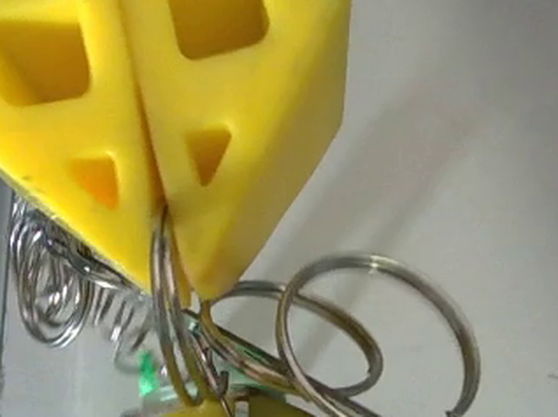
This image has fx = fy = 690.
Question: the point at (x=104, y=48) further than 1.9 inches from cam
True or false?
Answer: True.

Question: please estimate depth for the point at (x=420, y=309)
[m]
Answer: 0.291 meters.

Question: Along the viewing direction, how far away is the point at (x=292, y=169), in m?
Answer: 0.082 meters.

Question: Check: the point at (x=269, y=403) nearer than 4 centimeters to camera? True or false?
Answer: False.

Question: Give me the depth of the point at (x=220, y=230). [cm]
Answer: 7.3 centimeters.

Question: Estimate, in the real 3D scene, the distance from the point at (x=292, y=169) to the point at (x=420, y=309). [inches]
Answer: 8.7 inches.

